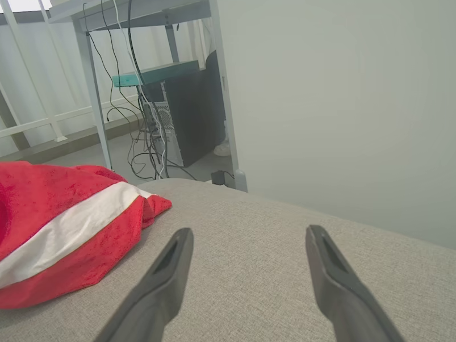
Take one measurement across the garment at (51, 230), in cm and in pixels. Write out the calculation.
Actual size ≈ 15.2 cm
Edge pixels: (51, 165), (51, 298)
Size in pixels = 298 - 165 = 133 px
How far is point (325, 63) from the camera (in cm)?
53.4
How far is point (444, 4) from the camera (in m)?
0.39
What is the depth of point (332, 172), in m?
0.63
